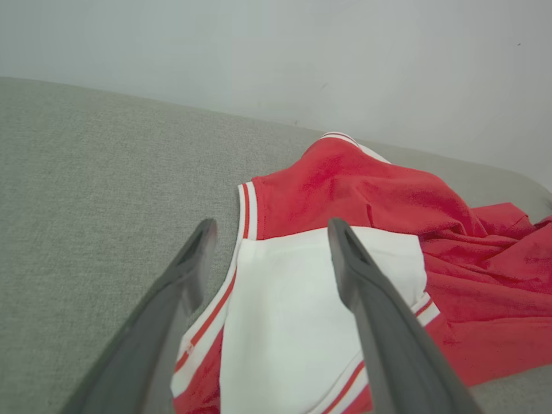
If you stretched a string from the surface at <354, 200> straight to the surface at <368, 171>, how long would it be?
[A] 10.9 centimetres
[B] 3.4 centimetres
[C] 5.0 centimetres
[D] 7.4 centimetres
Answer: C
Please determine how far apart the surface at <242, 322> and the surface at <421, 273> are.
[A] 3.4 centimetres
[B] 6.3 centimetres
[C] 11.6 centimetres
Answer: C
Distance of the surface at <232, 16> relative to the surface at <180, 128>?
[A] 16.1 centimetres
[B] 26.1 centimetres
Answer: B
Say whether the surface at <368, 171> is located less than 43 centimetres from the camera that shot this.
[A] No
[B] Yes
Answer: B
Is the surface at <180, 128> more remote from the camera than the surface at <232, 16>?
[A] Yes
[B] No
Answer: B
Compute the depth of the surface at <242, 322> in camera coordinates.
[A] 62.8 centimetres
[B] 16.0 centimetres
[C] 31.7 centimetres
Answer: B
